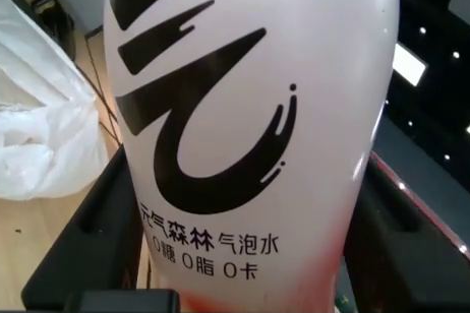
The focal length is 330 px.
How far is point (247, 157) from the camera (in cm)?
6.7
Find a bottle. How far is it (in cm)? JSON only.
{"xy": [249, 44], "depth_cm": 5.9}
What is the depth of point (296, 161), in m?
0.067
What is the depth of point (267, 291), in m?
0.082
